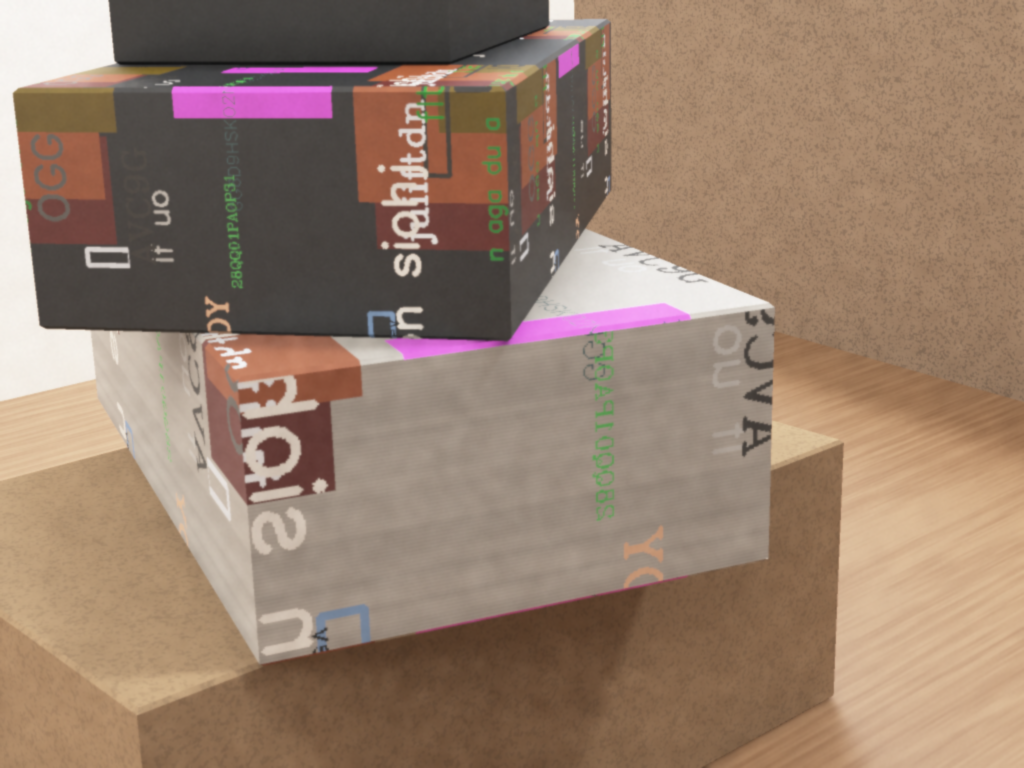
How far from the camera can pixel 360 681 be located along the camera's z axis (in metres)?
0.288

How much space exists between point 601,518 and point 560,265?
0.059 metres

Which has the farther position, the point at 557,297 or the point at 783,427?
the point at 783,427

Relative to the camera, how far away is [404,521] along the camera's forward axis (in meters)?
0.273

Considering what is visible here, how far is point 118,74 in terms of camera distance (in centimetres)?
29.1

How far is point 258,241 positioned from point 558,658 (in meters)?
0.109

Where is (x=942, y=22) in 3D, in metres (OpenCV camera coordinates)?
(0.167, -0.140, 0.612)

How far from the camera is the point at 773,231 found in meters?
0.711

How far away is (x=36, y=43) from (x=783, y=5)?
2354 millimetres

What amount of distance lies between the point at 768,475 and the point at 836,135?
39.7 centimetres

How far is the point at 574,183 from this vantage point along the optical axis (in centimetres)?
33.8

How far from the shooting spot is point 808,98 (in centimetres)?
67.8

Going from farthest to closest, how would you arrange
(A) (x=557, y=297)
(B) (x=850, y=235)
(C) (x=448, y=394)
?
1. (B) (x=850, y=235)
2. (A) (x=557, y=297)
3. (C) (x=448, y=394)

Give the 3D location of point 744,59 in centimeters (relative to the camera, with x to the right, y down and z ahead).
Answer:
(10.4, -14.5, 70.5)

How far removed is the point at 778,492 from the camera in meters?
0.361

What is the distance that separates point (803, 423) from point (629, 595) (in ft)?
0.914

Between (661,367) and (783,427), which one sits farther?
(783,427)

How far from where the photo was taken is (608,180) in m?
0.396

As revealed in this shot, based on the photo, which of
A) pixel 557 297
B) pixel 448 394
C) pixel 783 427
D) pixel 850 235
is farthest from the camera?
pixel 850 235

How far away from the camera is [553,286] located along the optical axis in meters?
0.308

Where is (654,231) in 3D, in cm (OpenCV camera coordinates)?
(7.0, -7.5, 77.9)

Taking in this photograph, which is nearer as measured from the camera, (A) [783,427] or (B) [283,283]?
(B) [283,283]

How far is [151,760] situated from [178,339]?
79 mm
